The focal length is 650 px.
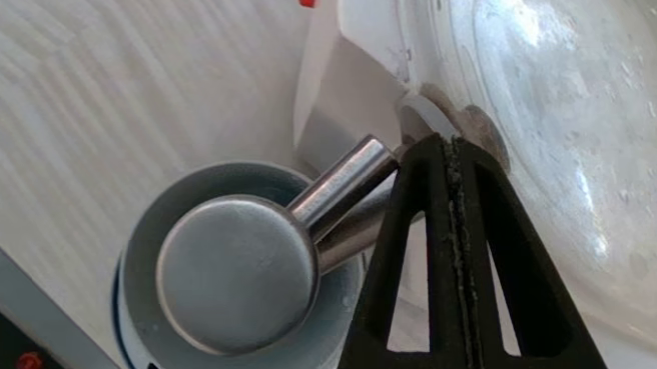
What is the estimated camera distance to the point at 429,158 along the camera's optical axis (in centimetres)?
11.3

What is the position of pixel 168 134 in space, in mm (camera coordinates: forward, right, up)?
(372, -88, 28)

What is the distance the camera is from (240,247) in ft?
0.336

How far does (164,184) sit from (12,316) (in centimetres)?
58.1

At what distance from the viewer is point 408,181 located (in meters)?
0.112

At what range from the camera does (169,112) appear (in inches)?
14.66

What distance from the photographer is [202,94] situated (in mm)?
375

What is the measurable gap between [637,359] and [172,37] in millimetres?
308

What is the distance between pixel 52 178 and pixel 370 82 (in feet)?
0.882

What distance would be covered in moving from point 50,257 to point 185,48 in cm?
13.5

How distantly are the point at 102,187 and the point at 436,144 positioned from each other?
0.288 m

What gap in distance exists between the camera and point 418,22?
13.8 centimetres

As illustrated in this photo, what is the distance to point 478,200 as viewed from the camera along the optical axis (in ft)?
0.347

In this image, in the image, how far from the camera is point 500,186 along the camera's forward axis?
0.111 m

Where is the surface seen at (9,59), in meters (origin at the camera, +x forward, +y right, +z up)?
(0.367, -0.172, 0.068)

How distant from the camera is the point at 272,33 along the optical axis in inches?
15.00

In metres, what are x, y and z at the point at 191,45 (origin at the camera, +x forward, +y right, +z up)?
(0.376, -0.077, 0.079)
